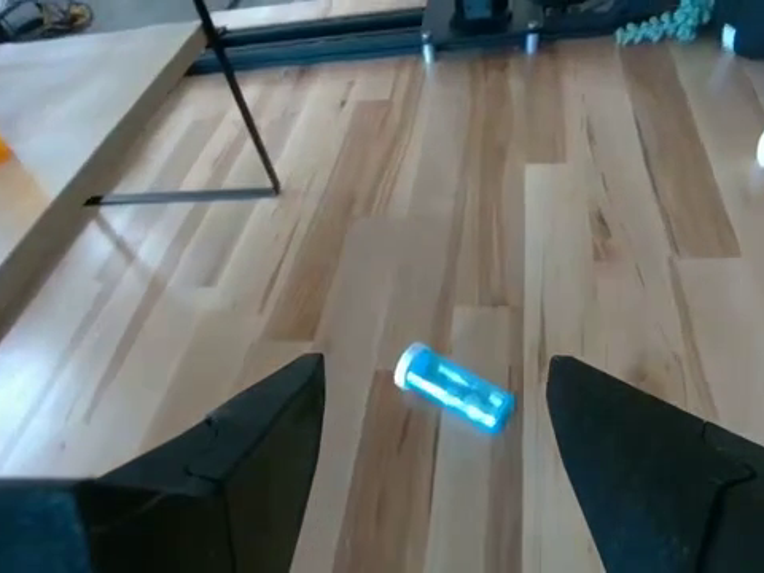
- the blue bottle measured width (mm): 22
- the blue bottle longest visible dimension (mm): 64
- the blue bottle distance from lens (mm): 284
